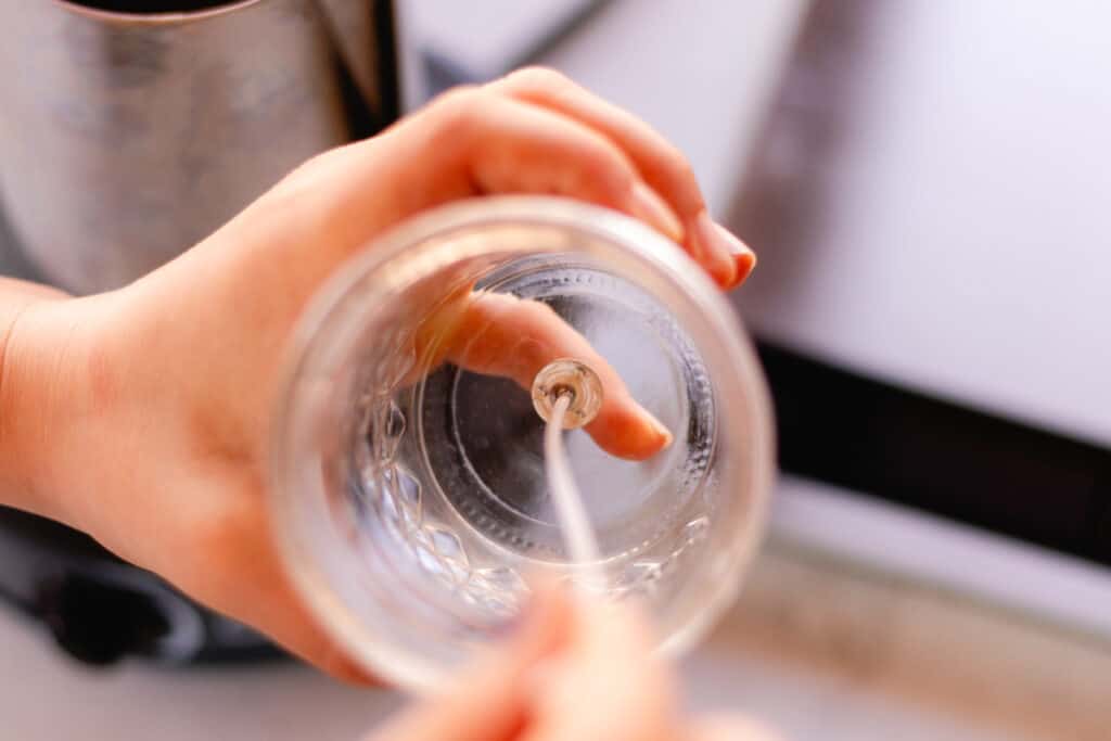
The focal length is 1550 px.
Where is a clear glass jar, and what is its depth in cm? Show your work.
Location: (471, 442)
Endpoints: (276, 512), (751, 353)
Span in the image = √((751 - 276)² + (512 - 353)²) = 501 px
Physical span ≈ 7.3 cm
Depth = focal length · physical span / span in the image = 1550 · 7.3 / 501 = 22.6 cm
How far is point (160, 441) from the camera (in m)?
0.23
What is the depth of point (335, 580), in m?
0.20
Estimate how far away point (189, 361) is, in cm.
23.1
